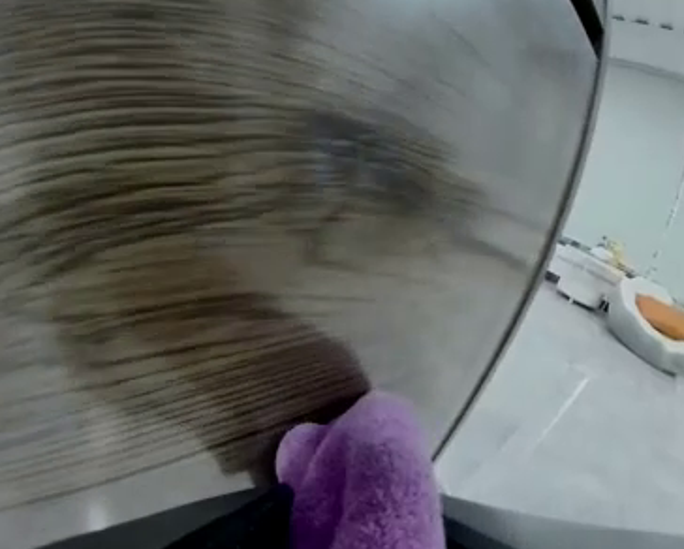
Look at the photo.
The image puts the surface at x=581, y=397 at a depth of 0.913 metres.
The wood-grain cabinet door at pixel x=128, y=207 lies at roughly 0.044 metres from the camera.
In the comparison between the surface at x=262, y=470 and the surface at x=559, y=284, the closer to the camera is the surface at x=262, y=470.
